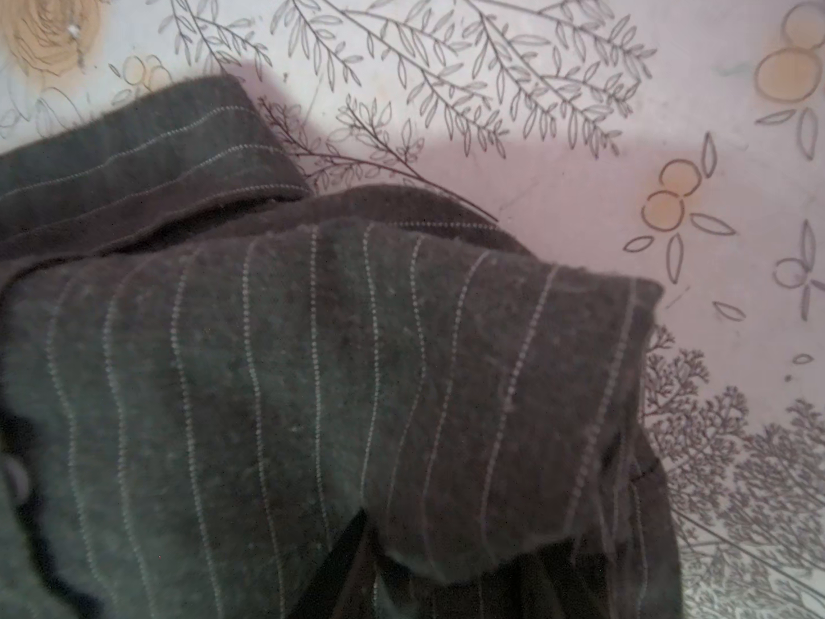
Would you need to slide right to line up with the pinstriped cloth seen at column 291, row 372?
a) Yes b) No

b) No

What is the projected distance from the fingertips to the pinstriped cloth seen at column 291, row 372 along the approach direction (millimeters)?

9 mm

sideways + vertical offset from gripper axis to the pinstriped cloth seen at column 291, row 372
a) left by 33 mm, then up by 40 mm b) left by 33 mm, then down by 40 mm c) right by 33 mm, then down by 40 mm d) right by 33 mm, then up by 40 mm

a) left by 33 mm, then up by 40 mm

